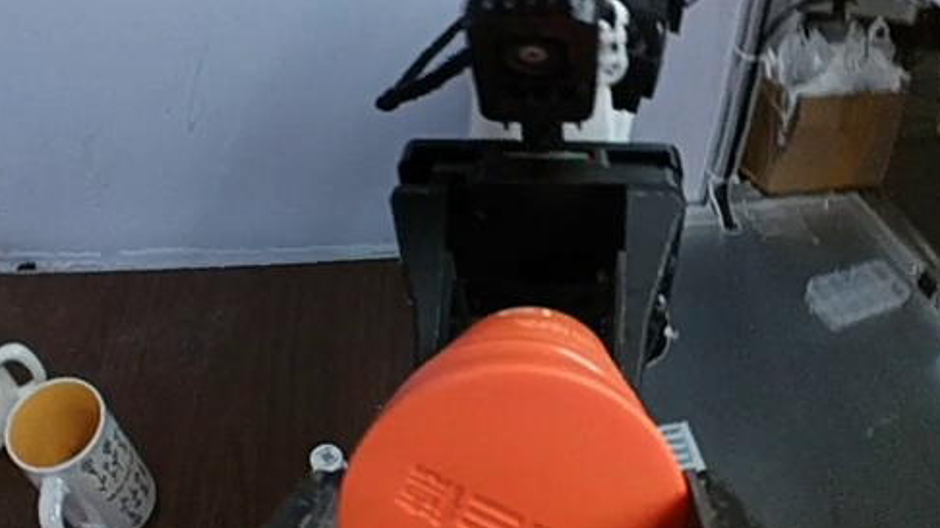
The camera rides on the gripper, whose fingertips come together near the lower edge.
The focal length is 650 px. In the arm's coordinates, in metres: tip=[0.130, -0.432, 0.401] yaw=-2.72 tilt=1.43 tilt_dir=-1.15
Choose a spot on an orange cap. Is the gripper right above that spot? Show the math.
Orange cap: at (515, 486)
Spot straight below the gripper: (512, 509)
Gap right in the picture ≈ 0.001 m
Gap up in the picture ≈ -0.004 m
Picture right, in the arm's axes = (cos(yaw), sin(yaw)) = (cos(-2.72), sin(-2.72)) = (-0.912, -0.409)
Picture up, in the arm's axes = (-sin(yaw), cos(yaw)) = (0.409, -0.912)
Move = gap right × picture right + gap up × picture up = 0.001 × (-0.912, -0.409) + (-0.004) × (0.409, -0.912) = (-0.003, 0.003) m
Target = tip + move = (0.130, -0.432) + (-0.003, 0.003) = (0.127, -0.429) m
Distance to move = √((-0.003)² + 0.003²) = 0.004 m
Lined up (within 0.02 m)? 0.004 < 0.02, so yes
